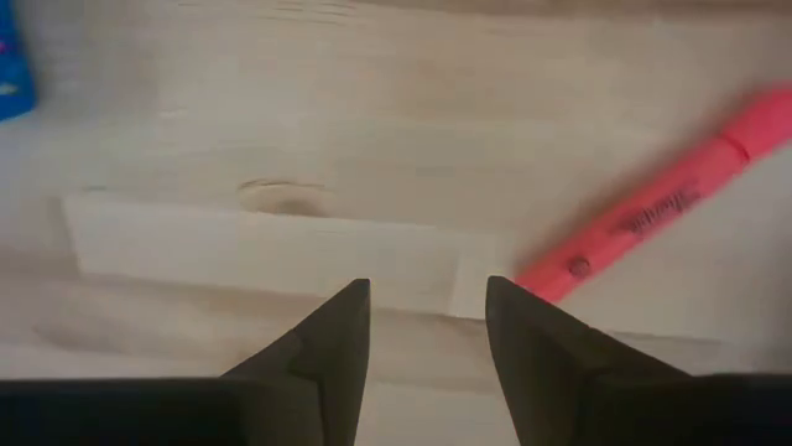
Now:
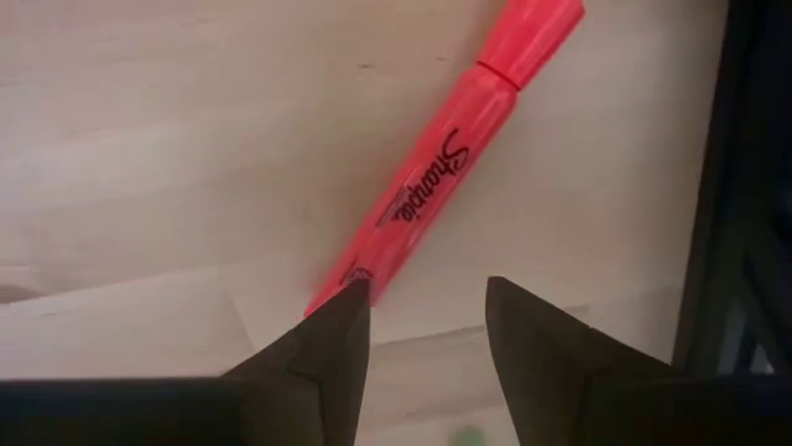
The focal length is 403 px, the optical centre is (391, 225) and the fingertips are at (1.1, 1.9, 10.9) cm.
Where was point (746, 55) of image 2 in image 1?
out of view
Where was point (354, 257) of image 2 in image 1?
[578, 250]
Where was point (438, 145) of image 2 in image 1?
[676, 185]
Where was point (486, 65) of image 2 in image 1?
[730, 138]
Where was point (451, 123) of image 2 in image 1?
[691, 174]
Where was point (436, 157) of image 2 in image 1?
[673, 195]
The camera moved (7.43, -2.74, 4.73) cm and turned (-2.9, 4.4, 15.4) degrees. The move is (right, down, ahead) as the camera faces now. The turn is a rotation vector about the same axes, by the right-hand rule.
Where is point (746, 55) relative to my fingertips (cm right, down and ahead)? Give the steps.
Same point in image 1: out of view, so can't triangulate
Estimated depth ≈ 11.2 cm
Right of the camera ≈ 10.0 cm
Down from the camera ≈ -4.8 cm
Offset = (right, down, depth) - fingertips = (10.0, -4.8, 11.2) - (1.1, 1.9, 10.9) = (8.9, -6.7, 0.3) cm
If I closed now, would that point be between the fingertips? no
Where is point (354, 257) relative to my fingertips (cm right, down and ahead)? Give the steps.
Same point in image 1: (578, 250)
Lens distortion: small
Corrected for the turn = (578, 250) rotated by (2.9, -4.4, -15.4) degrees = (539, 184)
Shift in x = 539 - 354 = 185 px
Pixels from centre = 539 - 391 = 148 px
Depth = (focal length × move right - pixels from centre × move ahead) / shift = (403 × 7.43 - 148 × 4.73) / 185 = (2994.29 - 700.04) / 185 = 2294.25 / 185 = 12.4 cm
Right of the camera = (x - centre x) × depth / focal length = (354 - 391) × 12.4 / 403 = -1.1 cm
Down from the camera = (y - centre y) × depth / focal length = (257 - 225) × 12.4 / 403 = 1.0 cm
Offset = (right, down, depth) - fingertips = (-1.1, 1.0, 12.4) - (1.1, 1.9, 10.9) = (-2.2, -0.9, 1.5) cm
If I closed now, would that point be between the fingertips? no
